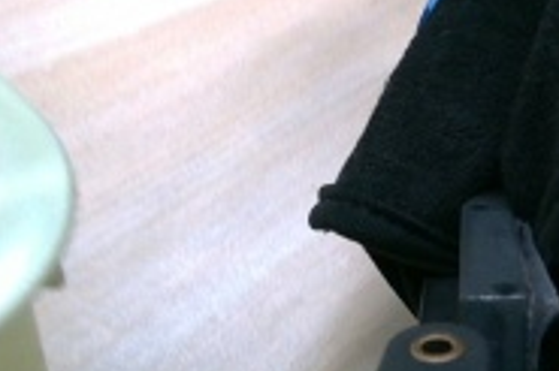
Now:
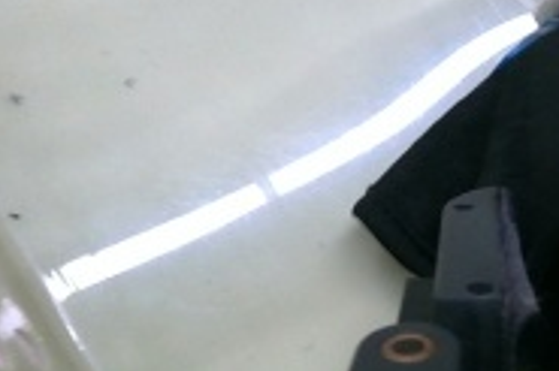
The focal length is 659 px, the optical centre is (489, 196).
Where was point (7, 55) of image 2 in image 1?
out of view
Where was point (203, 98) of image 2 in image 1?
out of view
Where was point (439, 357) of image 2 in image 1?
on the gripper
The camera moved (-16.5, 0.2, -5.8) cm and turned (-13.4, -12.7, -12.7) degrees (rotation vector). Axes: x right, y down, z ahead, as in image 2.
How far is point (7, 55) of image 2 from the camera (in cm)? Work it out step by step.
In image 1: out of view, so can't triangulate
Depth ≈ 14.6 cm
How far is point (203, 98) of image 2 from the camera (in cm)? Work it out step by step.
In image 1: out of view, so can't triangulate
Depth ≈ 15.7 cm
